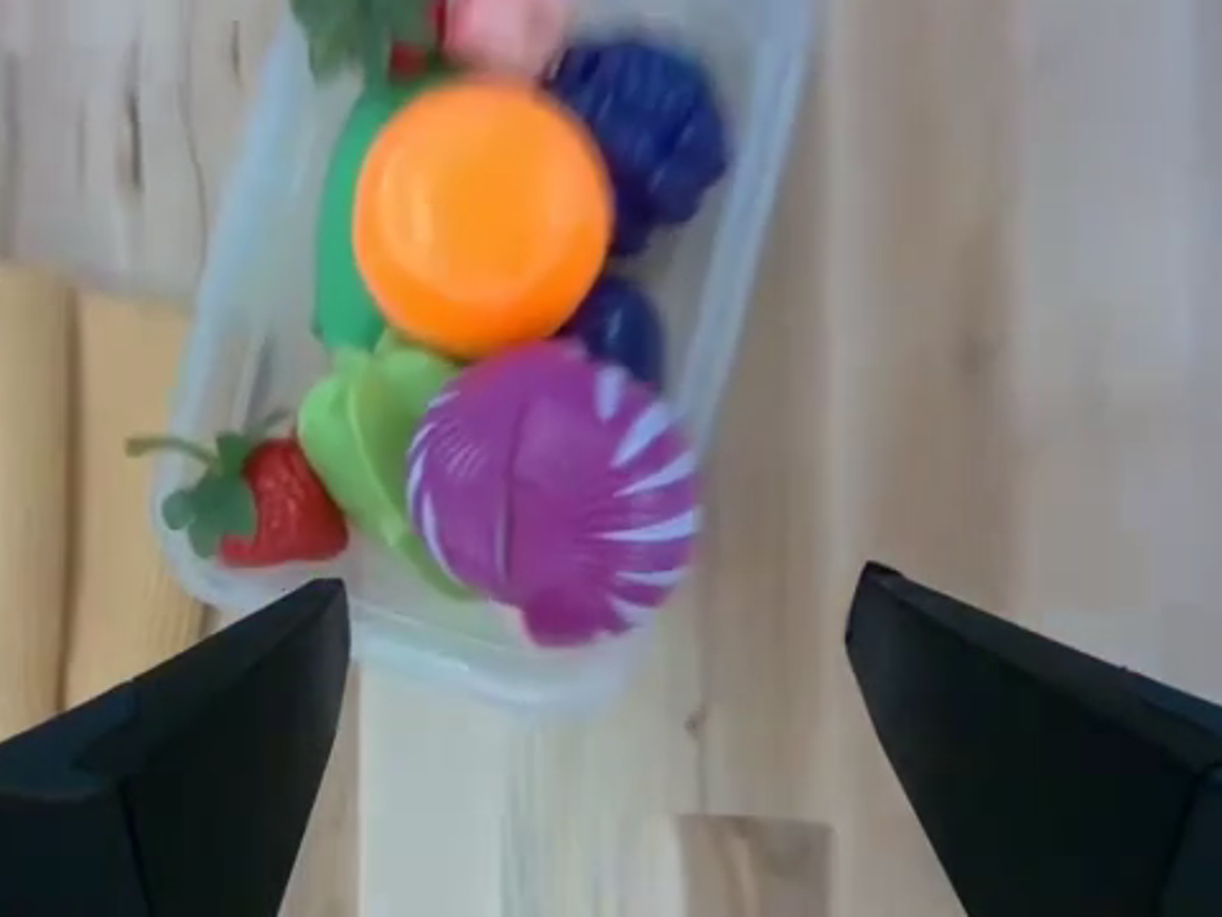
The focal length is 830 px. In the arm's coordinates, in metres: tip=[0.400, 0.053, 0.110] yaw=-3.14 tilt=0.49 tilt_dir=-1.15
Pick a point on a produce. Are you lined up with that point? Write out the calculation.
Produce: at (551, 462)
Going straight down, the gripper lands at: (618, 598)
Offset right in the image ≈ -0.010 m
Offset up in the image ≈ 0.023 m
Image right, in the arm's axes = (cos(yaw), sin(yaw)) = (cos(-3.14), sin(-3.14)) = (-1.000, -0.002)
Image up, in the arm's axes = (-sin(yaw), cos(yaw)) = (0.002, -1.000)
Move = offset right × image right + offset up × image up = -0.010 × (-1.000, -0.002) + 0.023 × (0.002, -1.000) = (0.010, -0.023) m
New position = tip + move = (0.400, 0.053) + (0.010, -0.023) = (0.410, 0.030) m
Distance to move = √(0.010² + (-0.023)²) = 0.025 m
Lined up (within 0.02 m)? 0.025 ≥ 0.02, so no
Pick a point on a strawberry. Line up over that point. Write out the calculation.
Strawberry: at (258, 513)
Going straight down, the gripper lands at: (618, 598)
Offset right in the image ≈ -0.084 m
Offset up in the image ≈ 0.016 m
Image right, in the arm's axes = (cos(yaw), sin(yaw)) = (cos(-3.14), sin(-3.14)) = (-1.000, -0.002)
Image up, in the arm's axes = (-sin(yaw), cos(yaw)) = (0.002, -1.000)
Move = offset right × image right + offset up × image up = -0.084 × (-1.000, -0.002) + 0.016 × (0.002, -1.000) = (0.084, -0.016) m
New position = tip + move = (0.400, 0.053) + (0.084, -0.016) = (0.484, 0.037) m
Distance to move = √(0.084² + (-0.016)²) = 0.086 m
Lined up to begin with (within 0.02 m)? 0.086 ≥ 0.02, so no
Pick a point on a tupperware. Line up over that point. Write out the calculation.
Tupperware: at (449, 640)
Going straight down, the gripper lands at: (618, 598)
Offset right in the image ≈ -0.057 m
Offset up in the image ≈ -0.018 m
Image right, in the arm's axes = (cos(yaw), sin(yaw)) = (cos(-3.14), sin(-3.14)) = (-1.000, -0.002)
Image up, in the arm's axes = (-sin(yaw), cos(yaw)) = (0.002, -1.000)
Move = offset right × image right + offset up × image up = -0.057 × (-1.000, -0.002) + (-0.018) × (0.002, -1.000) = (0.057, 0.018) m
New position = tip + move = (0.400, 0.053) + (0.057, 0.018) = (0.457, 0.071) m
Distance to move = √(0.057² + 0.018²) = 0.060 m
Lined up to begin with (within 0.02 m)? 0.060 ≥ 0.02, so no
